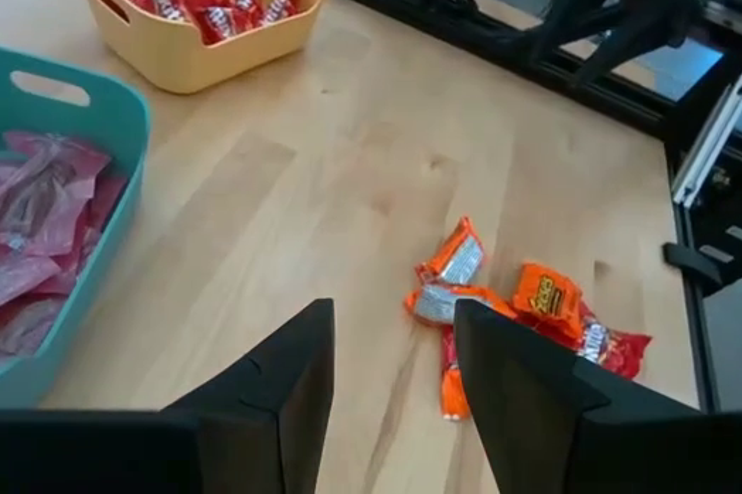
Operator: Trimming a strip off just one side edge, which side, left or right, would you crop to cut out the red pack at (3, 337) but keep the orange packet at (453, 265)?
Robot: left
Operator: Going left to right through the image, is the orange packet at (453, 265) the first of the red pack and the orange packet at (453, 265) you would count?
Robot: no
